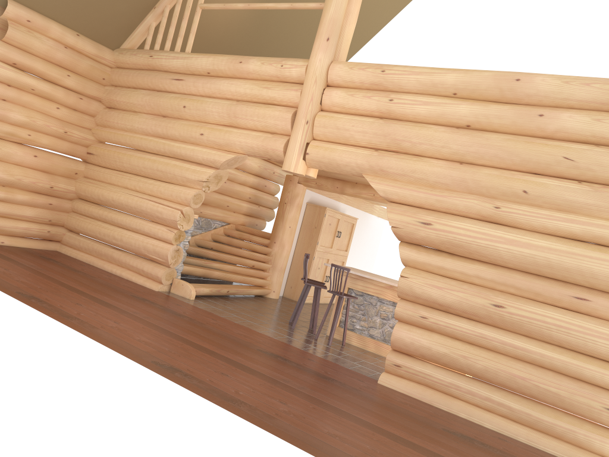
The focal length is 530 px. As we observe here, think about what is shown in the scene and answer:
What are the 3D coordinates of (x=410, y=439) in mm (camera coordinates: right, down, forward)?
(1059, 2116, 5292)

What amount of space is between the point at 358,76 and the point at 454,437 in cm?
525

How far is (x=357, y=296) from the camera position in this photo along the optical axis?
9.46 meters

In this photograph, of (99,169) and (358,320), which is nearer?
(358,320)

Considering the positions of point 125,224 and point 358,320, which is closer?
point 358,320

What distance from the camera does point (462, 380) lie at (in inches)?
265

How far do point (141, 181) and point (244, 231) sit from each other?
327 centimetres

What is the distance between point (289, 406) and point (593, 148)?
4.67 meters

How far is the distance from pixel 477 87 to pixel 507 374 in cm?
377

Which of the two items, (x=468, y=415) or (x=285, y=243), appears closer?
(x=468, y=415)

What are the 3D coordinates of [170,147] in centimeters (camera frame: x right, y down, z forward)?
(-251, -153, 993)

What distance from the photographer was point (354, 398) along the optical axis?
20.3 feet

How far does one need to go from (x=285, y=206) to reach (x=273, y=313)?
298cm

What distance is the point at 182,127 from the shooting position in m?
9.80

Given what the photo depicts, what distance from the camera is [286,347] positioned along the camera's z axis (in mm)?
7814

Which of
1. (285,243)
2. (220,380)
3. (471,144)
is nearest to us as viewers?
(220,380)

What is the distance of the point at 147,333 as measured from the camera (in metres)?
6.64

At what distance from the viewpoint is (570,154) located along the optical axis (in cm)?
640

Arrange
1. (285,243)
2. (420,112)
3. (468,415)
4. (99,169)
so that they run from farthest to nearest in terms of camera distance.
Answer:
(285,243) → (99,169) → (420,112) → (468,415)

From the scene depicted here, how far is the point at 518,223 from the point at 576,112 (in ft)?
5.03

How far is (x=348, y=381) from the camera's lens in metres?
6.86

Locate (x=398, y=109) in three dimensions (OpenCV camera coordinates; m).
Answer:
(1.38, -1.75, 7.72)

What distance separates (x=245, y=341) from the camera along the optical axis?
752cm
